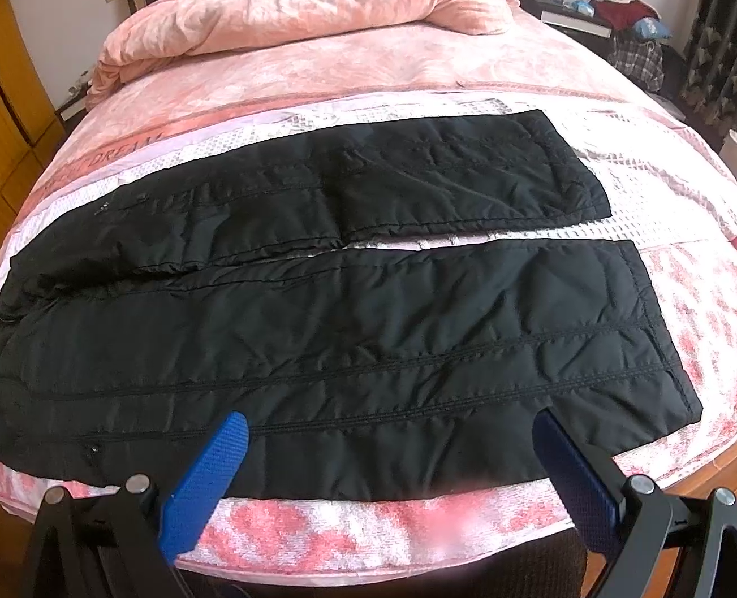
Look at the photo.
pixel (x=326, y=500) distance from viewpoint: 21.3 centimetres.
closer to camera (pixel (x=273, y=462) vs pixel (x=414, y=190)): Pixel (x=273, y=462).
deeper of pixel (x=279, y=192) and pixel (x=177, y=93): Pixel (x=177, y=93).
